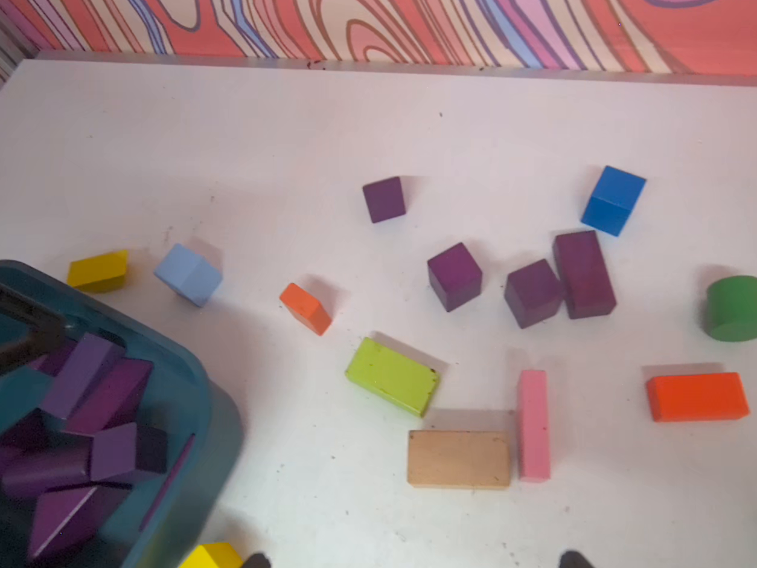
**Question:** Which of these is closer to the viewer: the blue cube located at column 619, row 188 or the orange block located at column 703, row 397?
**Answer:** The orange block.

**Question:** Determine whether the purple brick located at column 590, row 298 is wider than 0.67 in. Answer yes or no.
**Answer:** Yes.

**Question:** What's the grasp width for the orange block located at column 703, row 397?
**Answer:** ~1.1 in.

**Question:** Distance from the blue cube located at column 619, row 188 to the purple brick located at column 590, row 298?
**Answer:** ~3.2 in.

